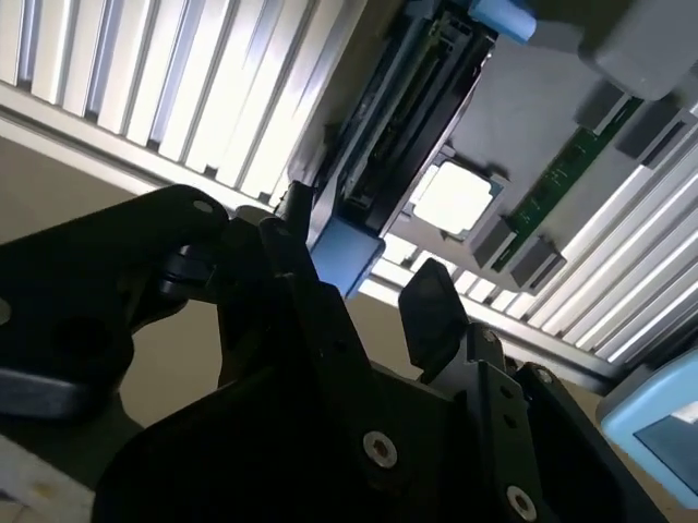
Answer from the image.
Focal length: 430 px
distance from camera to the point at (422, 426) (centimetres) = 8.4
distance from camera to the point at (224, 87) (centimetres) = 27.6
distance from camera to the point at (303, 205) (centimetres) = 13.9
distance from camera to the point at (72, 116) (centimetres) = 28.8
distance from camera to the point at (180, 121) (centimetres) = 28.9
distance from camera to the point at (368, 77) (centimetres) = 24.9
the point at (653, 299) distance to camera (centimetres) = 35.1
